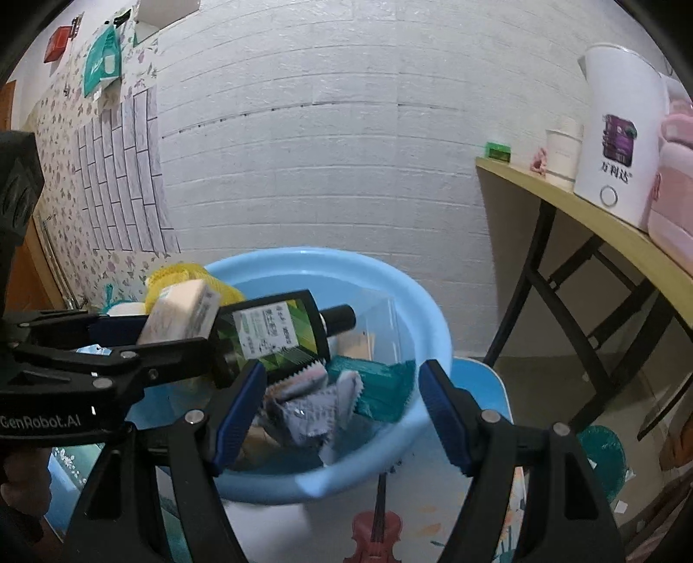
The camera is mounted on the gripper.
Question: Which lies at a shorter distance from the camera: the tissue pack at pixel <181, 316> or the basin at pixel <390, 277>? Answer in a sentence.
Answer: Of the tissue pack at pixel <181, 316> and the basin at pixel <390, 277>, the lower depth value goes to the tissue pack.

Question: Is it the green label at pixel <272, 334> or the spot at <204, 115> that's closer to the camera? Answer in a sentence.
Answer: Out of the green label at pixel <272, 334> and the spot at <204, 115>, closest to the camera is the green label at pixel <272, 334>.

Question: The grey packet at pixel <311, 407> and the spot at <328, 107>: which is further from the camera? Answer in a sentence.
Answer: Comparing the grey packet at pixel <311, 407> with the spot at <328, 107>, the object at greater depth is the spot at <328, 107>.

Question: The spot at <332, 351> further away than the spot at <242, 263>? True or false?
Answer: False.

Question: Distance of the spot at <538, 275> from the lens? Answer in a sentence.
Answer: The camera depth at the spot at <538, 275> is 50 centimeters.

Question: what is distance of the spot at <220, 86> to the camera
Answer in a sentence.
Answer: The camera is separated from the spot at <220, 86> by 48 centimeters.

